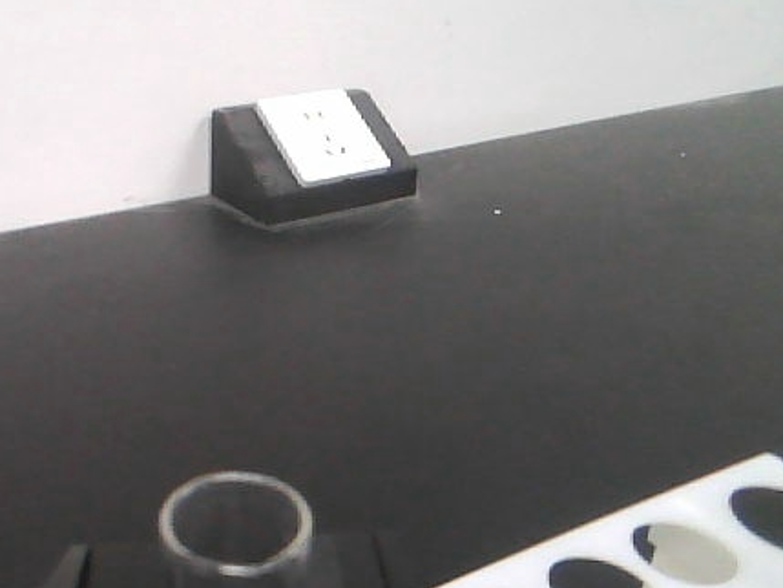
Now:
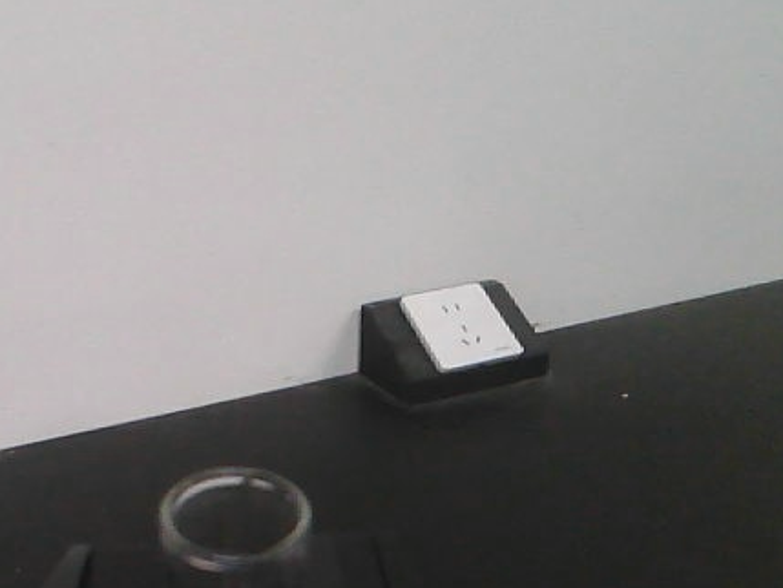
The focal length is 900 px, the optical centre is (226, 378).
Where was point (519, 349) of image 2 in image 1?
[387, 162]
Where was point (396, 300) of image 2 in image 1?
[252, 105]
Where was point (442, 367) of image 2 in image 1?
[304, 181]
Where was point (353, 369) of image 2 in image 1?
[204, 190]
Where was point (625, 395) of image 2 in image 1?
[498, 211]
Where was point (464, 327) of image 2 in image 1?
[328, 137]
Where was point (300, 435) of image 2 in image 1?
[143, 254]
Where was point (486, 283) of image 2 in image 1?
[351, 92]
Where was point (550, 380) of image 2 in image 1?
[419, 198]
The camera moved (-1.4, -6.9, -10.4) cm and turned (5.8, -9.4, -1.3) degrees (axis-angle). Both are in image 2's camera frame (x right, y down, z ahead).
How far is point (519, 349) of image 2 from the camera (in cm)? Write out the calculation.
Same point in image 1: (387, 162)
Lens distortion: small
Without the rotation = (387, 162) rotated by (-5.8, 9.4, 1.3) degrees = (545, 255)
Parallax in y = 255 − 349 = -94 px
Pixels from centre = 255 − 378 = -123 px
Depth = (focal length × move down − pixels from centre × move ahead) / parallax = (900 × (-6.9) − (-123) × (-10.4)) / (-94) = (-6210 − 1279.2) / (-94) = -7489.2 / (-94) = 79.7 cm
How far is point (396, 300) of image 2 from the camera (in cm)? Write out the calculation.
Same point in image 1: (252, 105)
Lens distortion: small
Without the rotation = (252, 105) rotated by (-5.8, 9.4, 1.3) degrees = (405, 200)
Parallax in y = 200 − 300 = -100 px
Pixels from centre = 200 − 378 = -178 px
Depth = (focal length × move down − pixels from centre × move ahead) / parallax = (900 × (-6.9) − (-178) × (-10.4)) / (-100) = (-6210 − 1851.2) / (-100) = -8061.2 / (-100) = 80.6 cm
